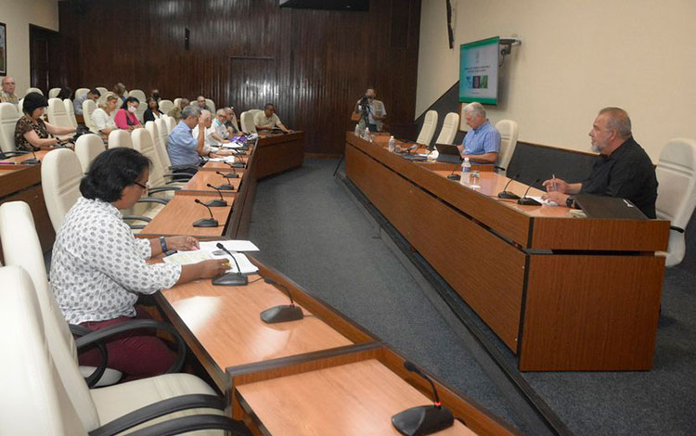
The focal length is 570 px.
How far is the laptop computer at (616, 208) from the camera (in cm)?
269.5
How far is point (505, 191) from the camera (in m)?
3.327
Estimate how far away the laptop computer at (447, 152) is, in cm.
512.1
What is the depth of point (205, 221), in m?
2.930
